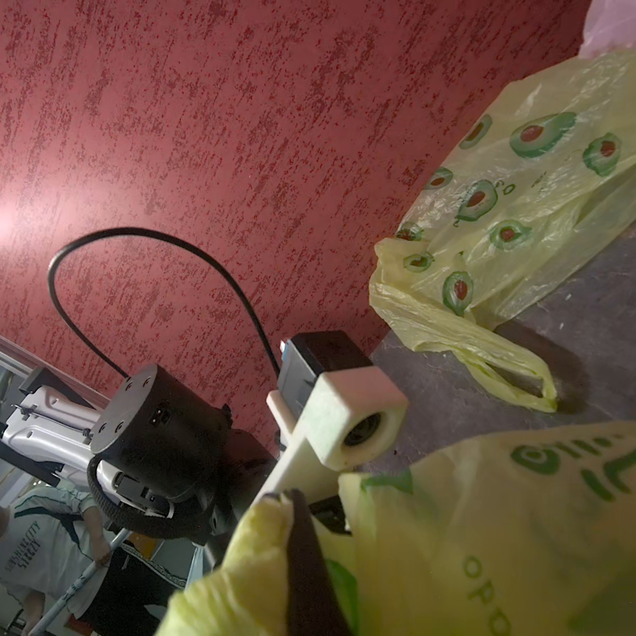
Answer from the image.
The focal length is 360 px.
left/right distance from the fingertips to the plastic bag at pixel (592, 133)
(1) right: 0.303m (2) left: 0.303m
1
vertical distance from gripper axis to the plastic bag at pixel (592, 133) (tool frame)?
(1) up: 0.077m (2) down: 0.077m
1
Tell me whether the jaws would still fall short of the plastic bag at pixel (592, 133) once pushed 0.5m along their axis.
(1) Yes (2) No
2
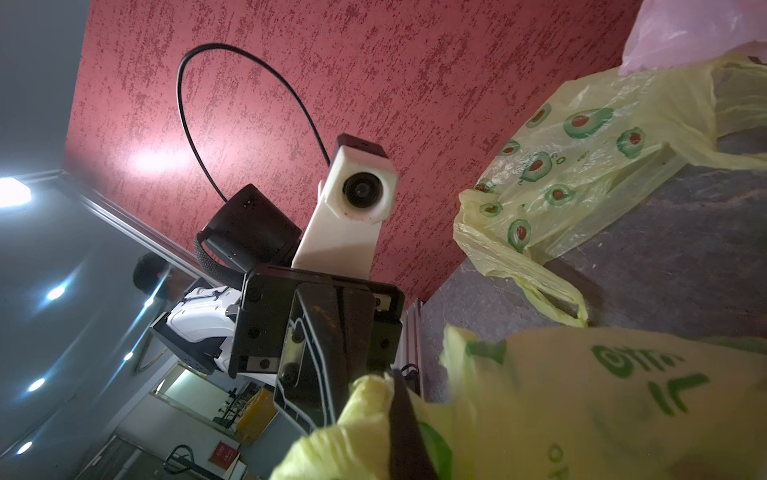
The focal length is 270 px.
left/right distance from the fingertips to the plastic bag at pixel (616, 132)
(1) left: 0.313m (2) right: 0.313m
2
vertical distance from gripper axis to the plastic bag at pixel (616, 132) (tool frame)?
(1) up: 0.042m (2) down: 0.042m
1
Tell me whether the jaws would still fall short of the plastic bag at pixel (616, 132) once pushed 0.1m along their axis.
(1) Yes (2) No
1
